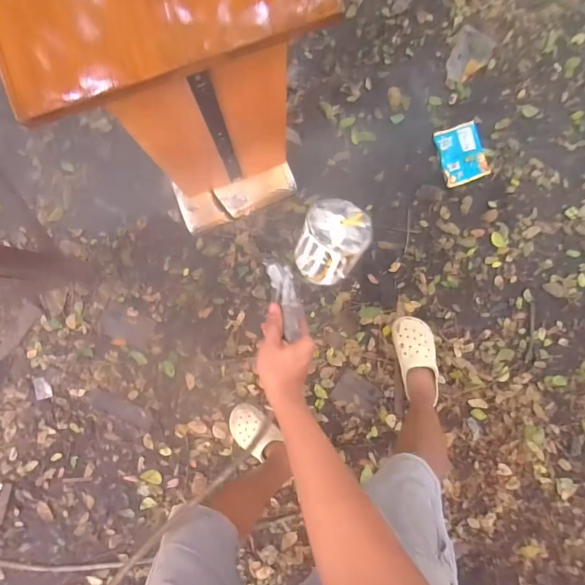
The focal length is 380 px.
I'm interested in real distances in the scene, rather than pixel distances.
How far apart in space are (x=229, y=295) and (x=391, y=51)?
84.5cm

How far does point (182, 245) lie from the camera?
1135mm

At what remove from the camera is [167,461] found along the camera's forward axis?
1106 mm

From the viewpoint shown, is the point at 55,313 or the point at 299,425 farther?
the point at 55,313

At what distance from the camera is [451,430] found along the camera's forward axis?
42.73 inches

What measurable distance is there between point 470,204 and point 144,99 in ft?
3.207

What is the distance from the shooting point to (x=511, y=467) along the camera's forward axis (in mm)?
1069

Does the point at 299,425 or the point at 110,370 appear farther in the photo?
the point at 110,370

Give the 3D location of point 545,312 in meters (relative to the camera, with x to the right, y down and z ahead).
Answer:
(0.723, 0.058, 1.102)

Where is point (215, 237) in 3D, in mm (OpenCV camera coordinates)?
(-228, -161, 1141)

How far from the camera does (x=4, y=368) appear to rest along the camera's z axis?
1100 mm

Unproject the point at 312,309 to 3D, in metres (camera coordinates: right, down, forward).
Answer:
(0.058, 0.049, 1.136)

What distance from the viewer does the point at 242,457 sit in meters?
1.100

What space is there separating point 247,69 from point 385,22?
922mm

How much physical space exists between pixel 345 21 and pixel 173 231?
77.9cm

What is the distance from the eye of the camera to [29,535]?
1.084m

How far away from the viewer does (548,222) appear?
110.6cm

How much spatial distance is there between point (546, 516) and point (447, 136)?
1091mm

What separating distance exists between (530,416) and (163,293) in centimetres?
110.0

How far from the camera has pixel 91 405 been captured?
110.8 cm

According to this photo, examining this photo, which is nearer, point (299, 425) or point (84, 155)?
point (299, 425)
